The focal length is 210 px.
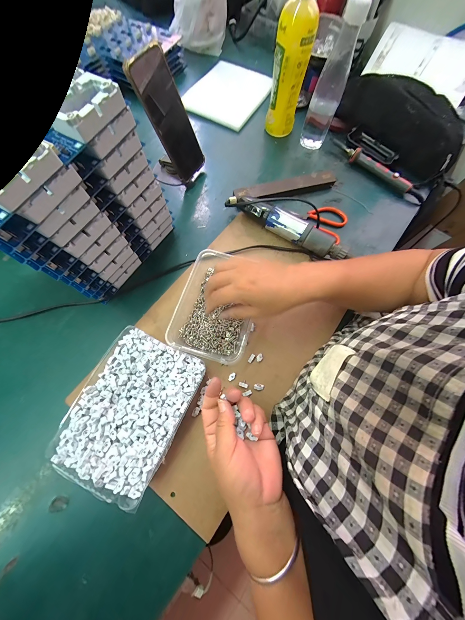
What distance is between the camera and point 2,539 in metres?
0.253

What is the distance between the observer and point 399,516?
0.131 meters

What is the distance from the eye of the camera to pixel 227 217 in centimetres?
41.6

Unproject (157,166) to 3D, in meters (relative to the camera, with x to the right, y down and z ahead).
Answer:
(-0.158, -0.305, 0.442)

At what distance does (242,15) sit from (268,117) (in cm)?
37.4

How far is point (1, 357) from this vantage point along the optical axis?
31.9 centimetres

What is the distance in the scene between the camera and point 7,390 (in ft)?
0.984

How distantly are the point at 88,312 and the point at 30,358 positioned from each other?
103 millimetres

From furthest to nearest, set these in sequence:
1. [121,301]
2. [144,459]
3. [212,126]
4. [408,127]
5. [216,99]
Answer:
1. [216,99]
2. [212,126]
3. [408,127]
4. [121,301]
5. [144,459]

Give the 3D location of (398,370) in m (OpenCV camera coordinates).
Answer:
(0.138, 0.050, 0.173)

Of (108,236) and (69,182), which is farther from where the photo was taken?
(108,236)

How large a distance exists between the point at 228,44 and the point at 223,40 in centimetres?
2.3

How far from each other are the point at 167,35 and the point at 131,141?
534 mm

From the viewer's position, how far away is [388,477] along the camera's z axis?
144 millimetres

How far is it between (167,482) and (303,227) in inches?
16.82

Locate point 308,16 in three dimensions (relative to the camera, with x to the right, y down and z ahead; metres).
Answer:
(0.117, -0.451, 0.321)

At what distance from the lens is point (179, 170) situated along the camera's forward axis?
0.400 m

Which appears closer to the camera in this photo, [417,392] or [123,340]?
[417,392]

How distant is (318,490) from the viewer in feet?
0.563

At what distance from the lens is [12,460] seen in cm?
27.1

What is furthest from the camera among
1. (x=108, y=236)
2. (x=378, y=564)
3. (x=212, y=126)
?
(x=212, y=126)

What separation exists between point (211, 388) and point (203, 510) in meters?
0.163

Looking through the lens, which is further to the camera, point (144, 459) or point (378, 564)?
point (144, 459)
